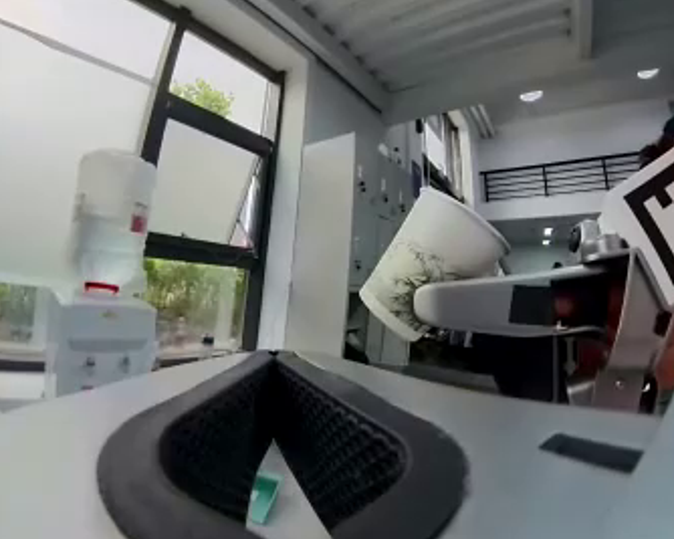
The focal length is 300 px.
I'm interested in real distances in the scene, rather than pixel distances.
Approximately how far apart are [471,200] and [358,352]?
6748 millimetres

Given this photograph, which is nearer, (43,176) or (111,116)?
(43,176)

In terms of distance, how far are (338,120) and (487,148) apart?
7467mm

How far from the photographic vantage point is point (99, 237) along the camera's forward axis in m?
0.728

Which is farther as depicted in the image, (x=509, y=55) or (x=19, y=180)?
(x=509, y=55)

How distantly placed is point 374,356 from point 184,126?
1821 mm

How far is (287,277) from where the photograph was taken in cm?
190.6

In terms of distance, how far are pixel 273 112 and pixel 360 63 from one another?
105.6 centimetres

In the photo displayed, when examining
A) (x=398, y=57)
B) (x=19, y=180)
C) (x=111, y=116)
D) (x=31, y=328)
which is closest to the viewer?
(x=19, y=180)

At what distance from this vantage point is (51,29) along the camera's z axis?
0.780m

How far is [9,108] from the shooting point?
0.740 metres

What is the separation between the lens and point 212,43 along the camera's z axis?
5.187 ft

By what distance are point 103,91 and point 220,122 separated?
0.764m

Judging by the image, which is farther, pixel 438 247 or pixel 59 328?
pixel 59 328

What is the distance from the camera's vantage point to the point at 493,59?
2.192 metres

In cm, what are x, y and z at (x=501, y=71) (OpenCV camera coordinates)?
(149.6, -158.7, 217.7)

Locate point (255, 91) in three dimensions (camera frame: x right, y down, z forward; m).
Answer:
(-0.597, -1.365, 2.009)

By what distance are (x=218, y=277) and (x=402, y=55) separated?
2.435m

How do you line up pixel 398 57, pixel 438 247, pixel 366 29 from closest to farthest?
pixel 438 247 → pixel 366 29 → pixel 398 57

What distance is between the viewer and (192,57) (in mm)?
1512

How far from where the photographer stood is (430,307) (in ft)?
0.592

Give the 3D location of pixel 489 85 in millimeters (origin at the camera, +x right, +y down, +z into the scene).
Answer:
(1389, -1491, 2258)

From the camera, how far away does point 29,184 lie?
90.7 centimetres
